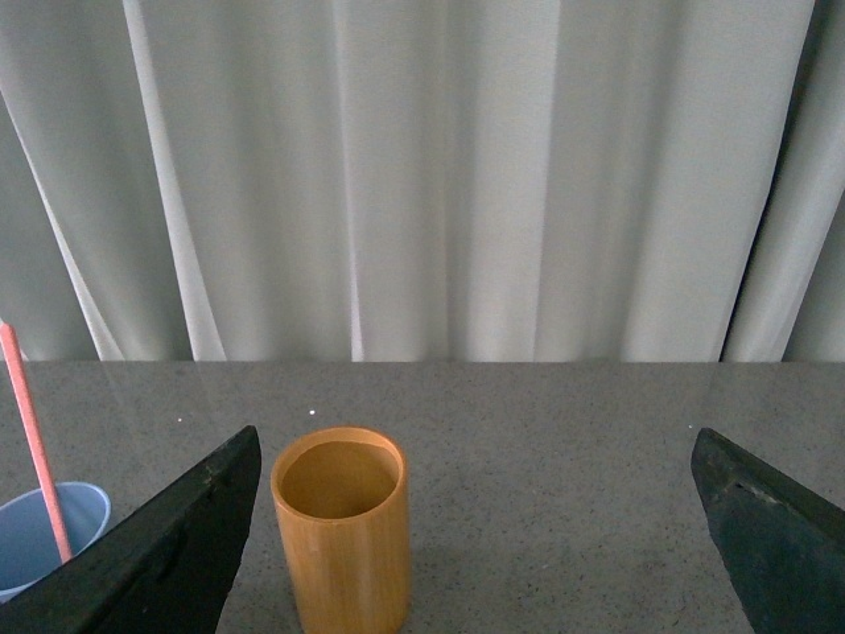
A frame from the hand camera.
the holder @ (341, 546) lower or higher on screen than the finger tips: lower
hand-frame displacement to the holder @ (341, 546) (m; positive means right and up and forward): (-0.054, -0.182, 0.114)
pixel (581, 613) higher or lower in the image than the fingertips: lower
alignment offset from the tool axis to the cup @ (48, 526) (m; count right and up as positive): (-0.253, -0.215)
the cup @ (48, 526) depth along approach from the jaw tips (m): 0.151
